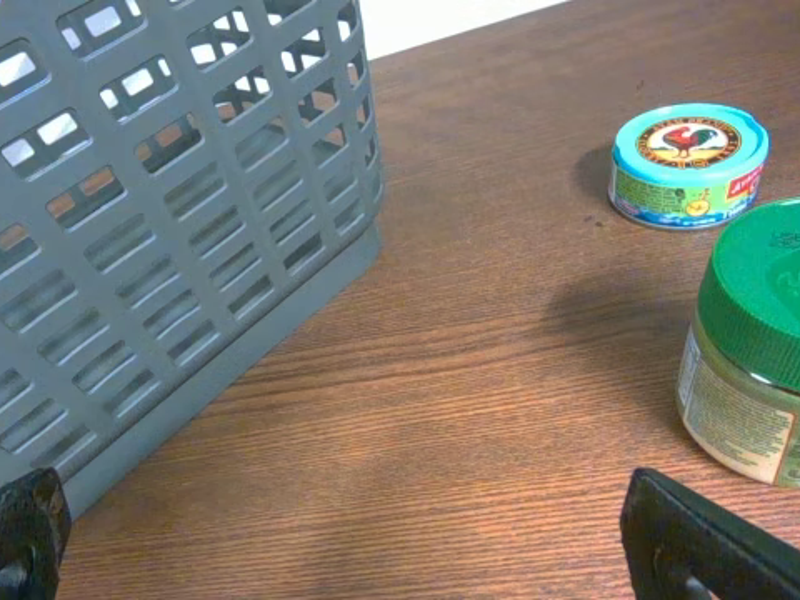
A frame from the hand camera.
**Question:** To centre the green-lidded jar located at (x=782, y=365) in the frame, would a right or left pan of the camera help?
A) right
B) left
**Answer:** A

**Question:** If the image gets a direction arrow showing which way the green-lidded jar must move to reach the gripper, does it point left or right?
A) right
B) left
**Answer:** B

